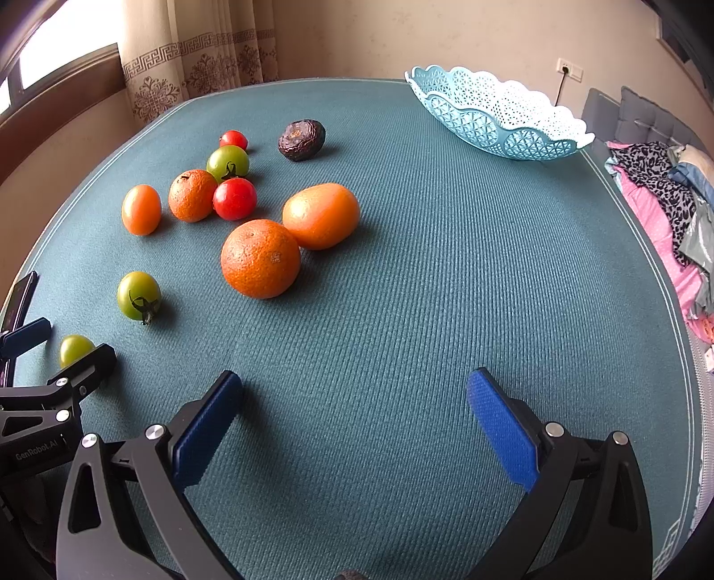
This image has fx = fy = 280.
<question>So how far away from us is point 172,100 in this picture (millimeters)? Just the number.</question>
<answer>446</answer>
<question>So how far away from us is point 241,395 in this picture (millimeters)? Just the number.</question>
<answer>106</answer>
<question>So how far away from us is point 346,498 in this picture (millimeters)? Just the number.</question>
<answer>85</answer>
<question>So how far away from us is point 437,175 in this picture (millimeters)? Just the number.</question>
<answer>197</answer>
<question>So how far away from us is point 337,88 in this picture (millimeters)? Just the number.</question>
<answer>367</answer>
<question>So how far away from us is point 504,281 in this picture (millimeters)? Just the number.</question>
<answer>139</answer>
